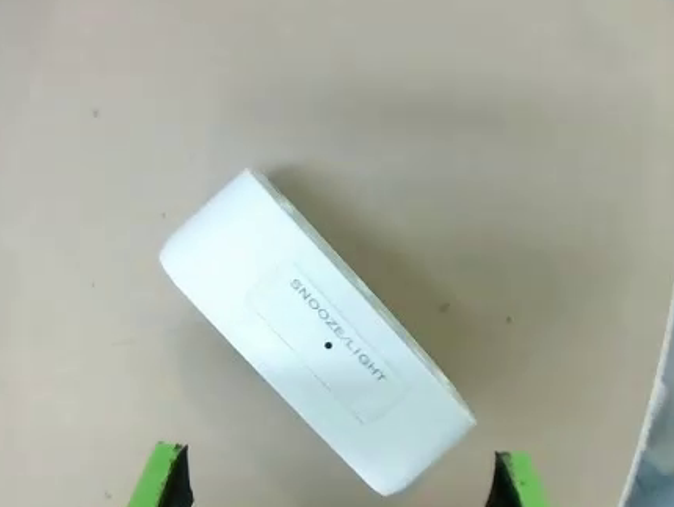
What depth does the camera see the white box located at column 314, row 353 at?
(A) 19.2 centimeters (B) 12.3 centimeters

A

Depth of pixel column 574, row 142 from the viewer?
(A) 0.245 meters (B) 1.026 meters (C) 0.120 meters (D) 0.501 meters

A

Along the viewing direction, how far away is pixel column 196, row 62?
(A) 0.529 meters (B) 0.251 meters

B

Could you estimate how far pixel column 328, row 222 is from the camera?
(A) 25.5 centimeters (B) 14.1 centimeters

A

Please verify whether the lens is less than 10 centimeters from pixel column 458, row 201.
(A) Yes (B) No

B

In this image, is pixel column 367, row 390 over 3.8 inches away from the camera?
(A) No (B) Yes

B

